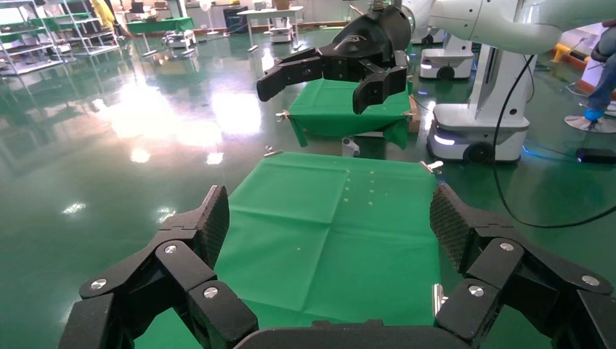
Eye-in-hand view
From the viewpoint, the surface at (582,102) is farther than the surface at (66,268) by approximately 151 centimeters.
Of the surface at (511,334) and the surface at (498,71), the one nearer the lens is the surface at (511,334).
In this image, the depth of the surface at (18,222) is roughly 186 centimeters.
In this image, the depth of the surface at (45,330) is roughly 130 centimeters.
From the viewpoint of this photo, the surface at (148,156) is 251 centimeters away.
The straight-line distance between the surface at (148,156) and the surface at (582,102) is 406 centimeters.
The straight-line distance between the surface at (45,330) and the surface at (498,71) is 264 centimeters.
